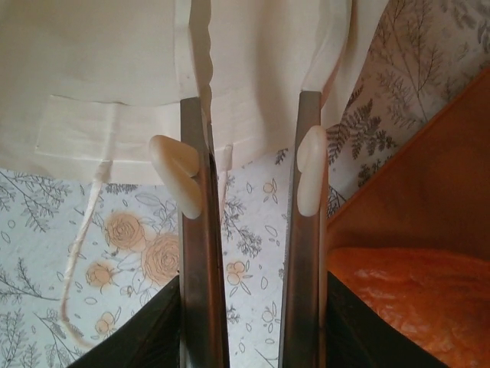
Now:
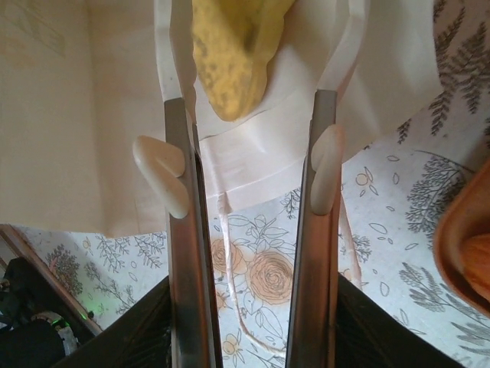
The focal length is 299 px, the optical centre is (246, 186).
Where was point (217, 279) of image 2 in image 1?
[111, 254]
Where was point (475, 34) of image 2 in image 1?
[366, 105]
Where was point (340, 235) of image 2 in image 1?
[239, 231]
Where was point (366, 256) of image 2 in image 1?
[256, 253]
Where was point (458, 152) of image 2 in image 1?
[339, 184]
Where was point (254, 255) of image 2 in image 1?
[156, 236]
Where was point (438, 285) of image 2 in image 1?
hidden
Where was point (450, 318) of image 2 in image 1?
hidden
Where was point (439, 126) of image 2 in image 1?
[331, 161]
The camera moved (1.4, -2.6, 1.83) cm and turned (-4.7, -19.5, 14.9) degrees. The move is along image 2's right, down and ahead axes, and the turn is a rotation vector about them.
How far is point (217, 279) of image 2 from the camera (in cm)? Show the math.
In image 1: (111, 254)
Lens distortion: small
With the camera's turn undone = (111, 254) rotated by (4.7, 19.5, -14.9) degrees = (238, 241)
Shift in y = 241 - 279 = -38 px
Pixels from centre = 241 - 186 = 55 px
Depth = (focal length * move down - pixels from centre * move ahead) / shift = (299 * (-2.6) - 55 * 1.83) / (-38) = (-777.4 - 100.65) / (-38) = -878.05 / (-38) = 23.1 cm
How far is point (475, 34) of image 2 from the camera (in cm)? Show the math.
In image 1: (366, 105)
Lens distortion: small
With the camera's turn undone = (366, 105) rotated by (4.7, 19.5, -14.9) degrees = (477, 5)
Shift in y = 5 - 34 = -29 px
Pixels from centre = 5 - 186 = -181 px
Depth = (focal length * move down - pixels from centre * move ahead) / shift = (299 * (-2.6) - (-181) * 1.83) / (-29) = (-777.4 - (-331.23)) / (-29) = -446.17 / (-29) = 15.4 cm
